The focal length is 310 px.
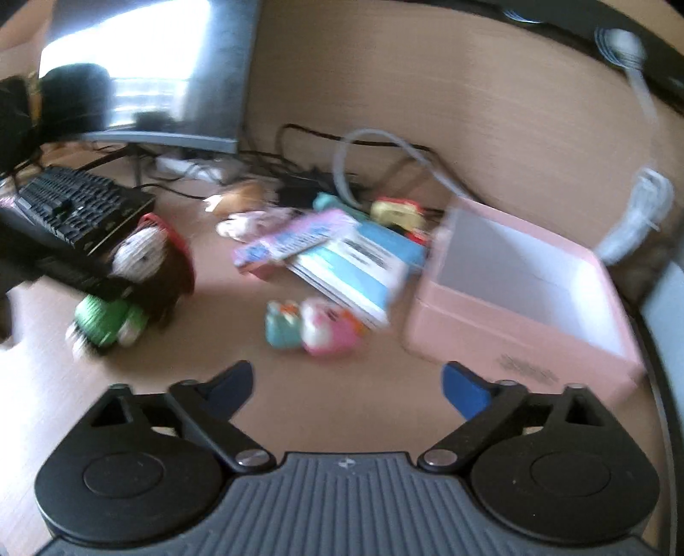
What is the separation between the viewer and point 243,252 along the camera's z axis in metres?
0.300

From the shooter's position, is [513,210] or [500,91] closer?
[500,91]

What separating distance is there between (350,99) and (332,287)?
28.7 cm

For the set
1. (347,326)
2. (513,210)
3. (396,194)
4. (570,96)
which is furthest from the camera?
(396,194)

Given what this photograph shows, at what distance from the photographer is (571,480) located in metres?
0.040

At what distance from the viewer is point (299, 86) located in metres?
0.401

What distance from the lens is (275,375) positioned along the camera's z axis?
0.216 metres

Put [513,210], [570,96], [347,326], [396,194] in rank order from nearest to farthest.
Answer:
[347,326], [570,96], [513,210], [396,194]

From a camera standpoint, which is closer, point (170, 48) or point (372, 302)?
point (372, 302)

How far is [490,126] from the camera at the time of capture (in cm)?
33.2

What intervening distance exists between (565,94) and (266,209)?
1.295 ft

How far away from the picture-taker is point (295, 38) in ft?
1.168

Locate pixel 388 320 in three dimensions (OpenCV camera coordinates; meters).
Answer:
(0.035, 0.029, 0.275)

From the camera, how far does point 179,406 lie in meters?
0.070

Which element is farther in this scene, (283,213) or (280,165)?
(280,165)

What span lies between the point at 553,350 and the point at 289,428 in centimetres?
18.6

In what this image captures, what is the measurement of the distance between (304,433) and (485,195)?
359 mm

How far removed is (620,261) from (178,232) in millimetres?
569

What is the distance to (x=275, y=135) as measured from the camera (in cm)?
45.9

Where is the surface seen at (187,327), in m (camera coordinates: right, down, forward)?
(-0.134, 0.034, 0.237)

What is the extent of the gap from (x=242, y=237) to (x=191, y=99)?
0.676 ft

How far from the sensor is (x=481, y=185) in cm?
37.9

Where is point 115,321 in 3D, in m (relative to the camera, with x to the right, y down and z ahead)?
(-0.169, 0.025, 0.183)
